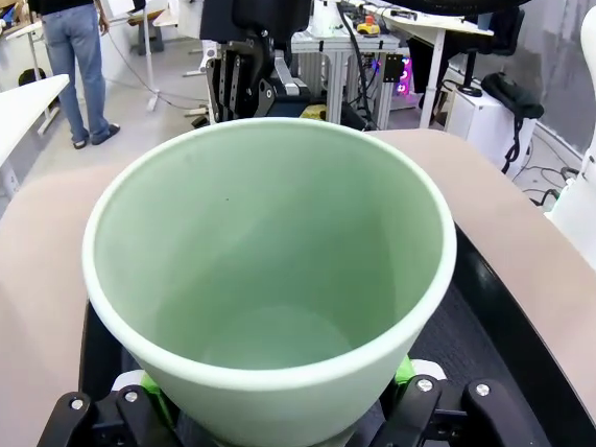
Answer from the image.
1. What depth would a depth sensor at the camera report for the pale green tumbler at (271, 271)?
~15.0 cm
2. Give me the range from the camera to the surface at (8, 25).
~251.6 cm
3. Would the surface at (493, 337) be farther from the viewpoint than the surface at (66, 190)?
No
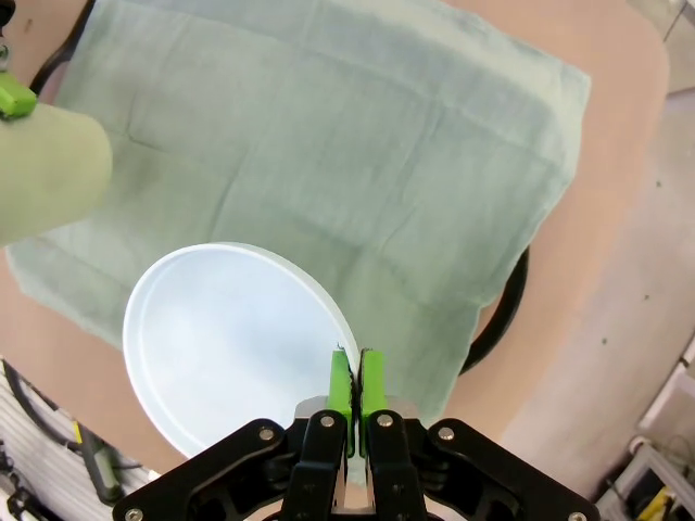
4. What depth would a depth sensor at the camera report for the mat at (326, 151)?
~25.4 cm
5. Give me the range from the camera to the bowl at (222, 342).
~18.3 cm
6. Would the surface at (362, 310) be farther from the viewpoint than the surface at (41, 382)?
No
